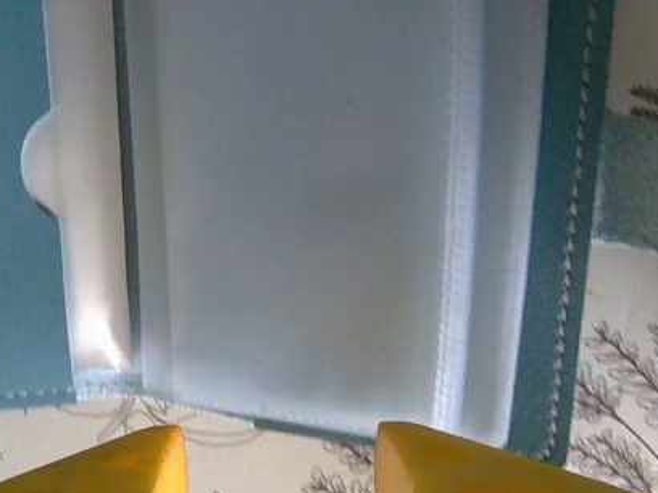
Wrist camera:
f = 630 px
The estimated depth of pixel 605,18 from the camera is 10.3 cm.
The distance between the lens and pixel 179,44 is 11.0 cm.
The photo places pixel 239,253 at a depth of 11.6 cm.
Measured from the camera, the farther of pixel 457,485 and pixel 573,124 is pixel 573,124.
From the lens, pixel 395,403 is about 11.9 cm away.
The Euclidean distance from pixel 179,44 to pixel 457,485 measures 8.4 cm.
Pixel 357,134 has a depth from the camera of 10.7 cm.
